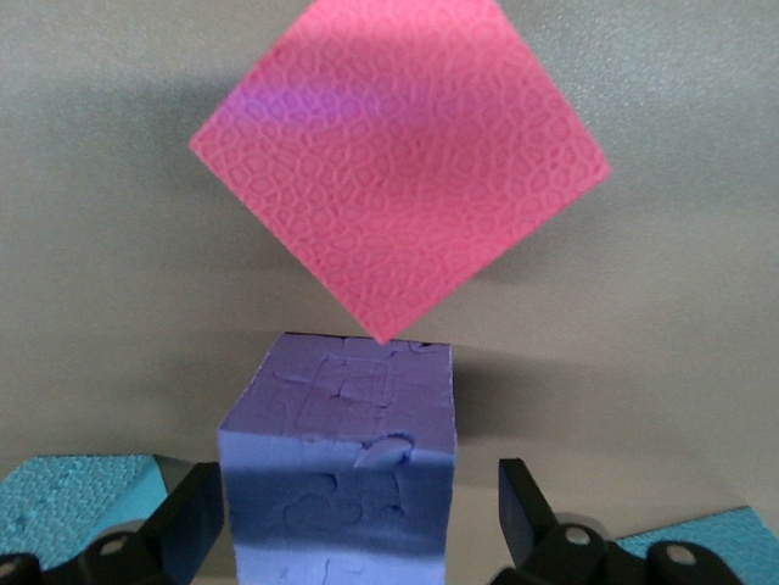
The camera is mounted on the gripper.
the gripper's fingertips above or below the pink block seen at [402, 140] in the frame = below
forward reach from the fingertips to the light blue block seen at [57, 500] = 16 millimeters
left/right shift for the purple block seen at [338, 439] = left: 3 millimeters
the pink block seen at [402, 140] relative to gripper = right: 12 millimeters, up: 97 millimeters, back: 63 millimeters
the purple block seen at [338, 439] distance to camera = 120 millimeters
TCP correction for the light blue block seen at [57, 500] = left: 119 millimeters, down: 22 millimeters
